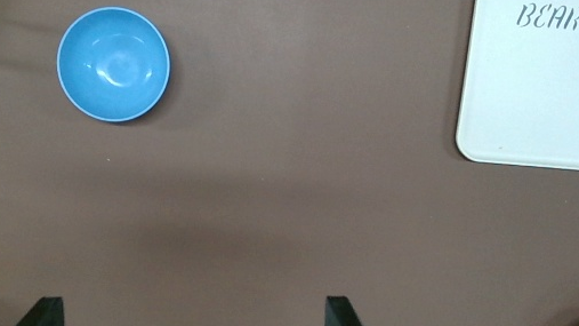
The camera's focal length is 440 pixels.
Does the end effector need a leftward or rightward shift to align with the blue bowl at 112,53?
Left
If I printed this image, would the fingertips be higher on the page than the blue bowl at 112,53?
No
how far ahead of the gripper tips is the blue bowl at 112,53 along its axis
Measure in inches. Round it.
16 in
